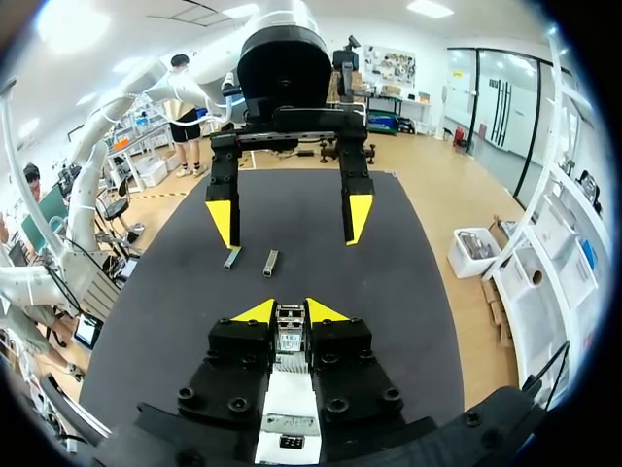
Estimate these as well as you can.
**Question:** Check whether the distance from the camera to the module at column 289, row 339 exceeds 0.06 m. True or false?
**Answer:** True

**Question:** I need the actual distance from the module at column 289, row 339 to point column 456, row 144, not the on-screen one. Answer in m.
**Answer:** 4.29

**Question:** From this vantage point, how far off is point column 189, row 94 (m)?
**Answer:** 0.34

**Question:** Determine the additional camera distance of point column 202, row 172 over point column 455, row 251. Answer in m.
**Answer:** 1.44

**Question:** How far away does point column 198, row 168 sit from the point where this was shot (m)?
**Answer:** 2.52

**Question:** Point column 456, row 144 is how far from the camera (m)?
**Answer:** 2.76

